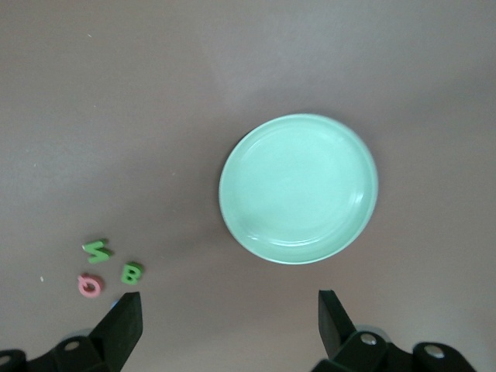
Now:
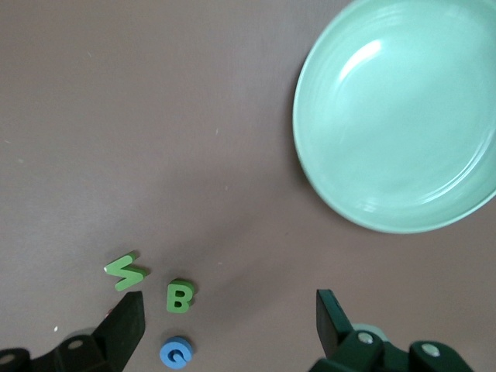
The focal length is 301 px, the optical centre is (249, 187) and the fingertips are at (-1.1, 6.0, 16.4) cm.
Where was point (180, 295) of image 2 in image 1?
[132, 273]
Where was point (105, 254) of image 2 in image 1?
[84, 237]
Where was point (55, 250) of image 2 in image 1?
[48, 229]
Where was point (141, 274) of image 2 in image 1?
[107, 255]
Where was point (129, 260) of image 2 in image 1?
[100, 244]
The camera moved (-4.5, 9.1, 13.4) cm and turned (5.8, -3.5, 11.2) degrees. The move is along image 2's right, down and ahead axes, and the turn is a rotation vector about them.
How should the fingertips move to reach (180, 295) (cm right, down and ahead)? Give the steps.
In image 1: (132, 273)
Lens distortion: small
Corrected for the turn = (132, 273) rotated by (-5.8, 3.5, -11.2) degrees = (171, 325)
Shift in y = 325 - 295 = 30 px
Pixels from centre = 325 - 187 = 138 px
Depth = (focal length × move down - pixels from centre × move ahead) / shift = (301 × 9.1 - 138 × 13.4) / 30 = (2739.1 - 1849.2) / 30 = 889.9 / 30 = 29.7 cm
Right of the camera = (x - centre x) × depth / focal length = (180 - 249) × 29.7 / 301 = -6.8 cm
Down from the camera = (y - centre y) × depth / focal length = (295 - 187) × 29.7 / 301 = 10.7 cm
From the fingertips = (right, down, depth) - fingertips = (-6.8, 10.7, 29.7) - (-1.1, 6.0, 16.4) = (-5.7, 4.7, 13.3) cm
Between the fingers? no
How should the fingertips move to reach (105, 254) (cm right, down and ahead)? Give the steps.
In image 1: (84, 237)
Lens distortion: small
Corrected for the turn = (84, 237) rotated by (-5.8, 3.5, -11.2) degrees = (119, 296)
Shift in y = 296 - 254 = 42 px
Pixels from centre = 296 - 187 = 109 px
Depth = (focal length × move down - pixels from centre × move ahead) / shift = (301 × 9.1 - 109 × 13.4) / 42 = (2739.1 - 1460.6) / 42 = 1278.5 / 42 = 30.4 cm
Right of the camera ≈ -14.7 cm
Down from the camera ≈ 6.9 cm
From the fingertips = (right, down, depth) - fingertips = (-14.7, 6.9, 30.4) - (-1.1, 6.0, 16.4) = (-13.6, 0.9, 14.0) cm
Between the fingers? no
